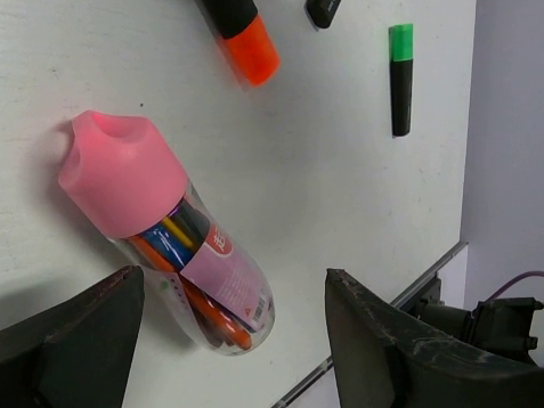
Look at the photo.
**how far do the fingers have to go forward to get to the green-capped marker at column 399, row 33
Measure in inches.**
12.7 inches.

**How far are the tips of the gripper jaws from the pink cap? Measure in inches.**
2.1 inches.

**Compared with the jaws, is the green-capped marker on the left or the right?**
Right.

